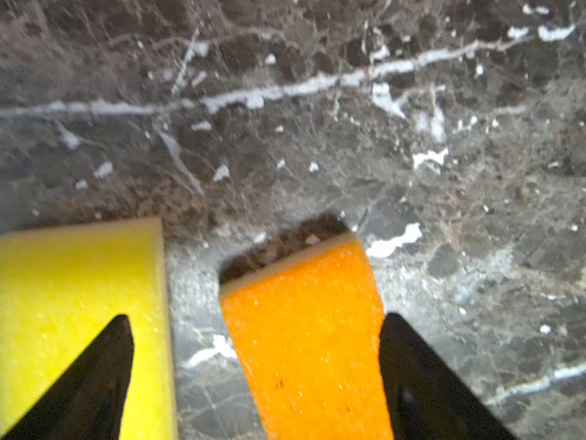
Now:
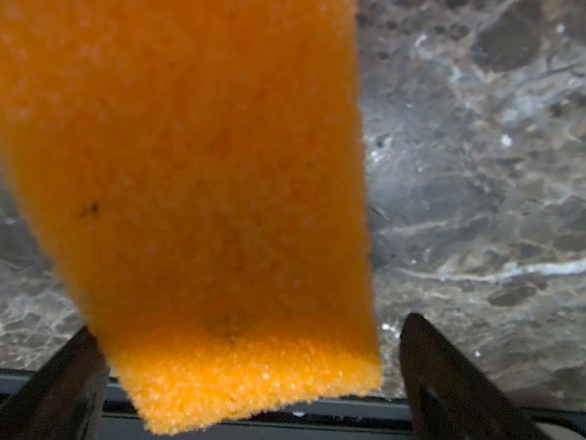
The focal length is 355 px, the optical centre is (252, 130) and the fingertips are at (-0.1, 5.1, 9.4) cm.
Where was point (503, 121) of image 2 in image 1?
[456, 301]
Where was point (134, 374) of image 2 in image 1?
out of view
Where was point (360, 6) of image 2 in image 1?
[372, 262]
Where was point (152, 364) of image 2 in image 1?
out of view
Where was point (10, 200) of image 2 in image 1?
[216, 391]
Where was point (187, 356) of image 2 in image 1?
out of view
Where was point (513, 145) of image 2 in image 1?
[467, 313]
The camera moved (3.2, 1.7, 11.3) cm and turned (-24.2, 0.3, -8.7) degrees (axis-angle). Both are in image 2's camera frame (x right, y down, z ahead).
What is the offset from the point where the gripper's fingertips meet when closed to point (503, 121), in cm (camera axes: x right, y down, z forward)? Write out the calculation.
In image 1: (456, 301)
Lens distortion: small, but non-square pixels can throw off triangulation
Depth by eye ≈ 9.3 cm
Right of the camera = (x − centre x) × depth / focal length = (503 − 252) × 9.3 / 355 = 6.6 cm
Down from the camera = (y − centre y) × depth / focal length = (121 − 130) × 9.3 / 355 = -0.2 cm
Offset = (right, down, depth) − fingertips = (6.6, -0.2, 9.3) − (-0.1, 5.1, 9.4) = (6.7, -5.3, -0.1) cm
Between the fingers? no
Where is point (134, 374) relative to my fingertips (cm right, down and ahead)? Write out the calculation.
In image 1: out of view, so can't triangulate
Depth by eye ≈ 8.4 cm
Right of the camera ≈ -2.8 cm
Down from the camera ≈ 5.4 cm
Offset = (right, down, depth) − fingertips = (-2.8, 5.4, 8.4) − (-0.1, 5.1, 9.4) = (-2.7, 0.3, -1.0) cm
Between the fingers? maybe
